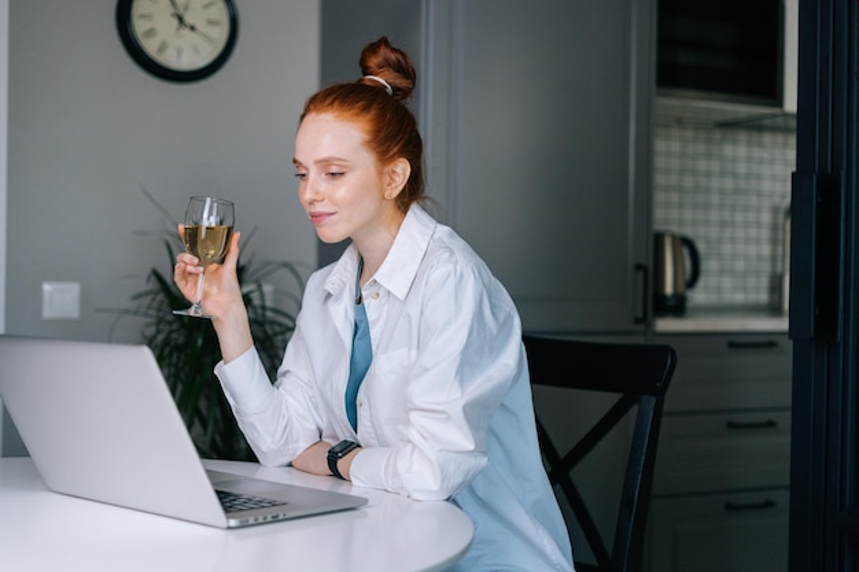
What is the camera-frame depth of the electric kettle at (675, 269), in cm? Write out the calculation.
Opposite edges: (676, 233), (676, 315)
Real size parallel to the image plane: about 28.4 cm
Size in the image = 315 - 233 = 82 px
Focal length: about 1090 px
Depth = focal length * real size / size in the image = 1090 * 28.4 / 82 = 377.5 cm
